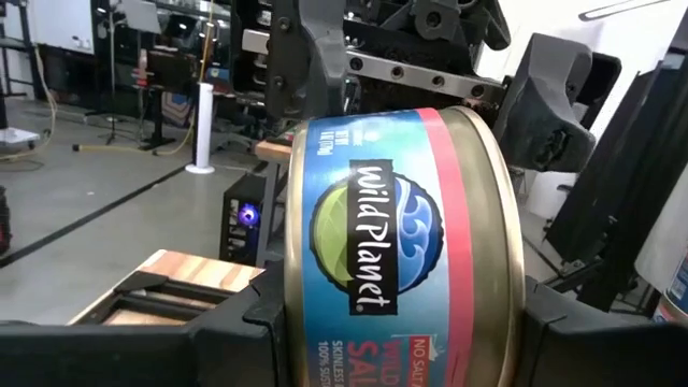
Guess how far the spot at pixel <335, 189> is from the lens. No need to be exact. roughly 0.08 m
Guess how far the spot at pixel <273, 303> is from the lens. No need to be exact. roughly 0.07 m
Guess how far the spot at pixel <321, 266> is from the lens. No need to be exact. roughly 0.07 m
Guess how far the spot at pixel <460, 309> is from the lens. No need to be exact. roughly 0.07 m
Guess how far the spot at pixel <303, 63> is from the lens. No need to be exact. roughly 0.16 m
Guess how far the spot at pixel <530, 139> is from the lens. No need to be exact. roughly 0.15 m
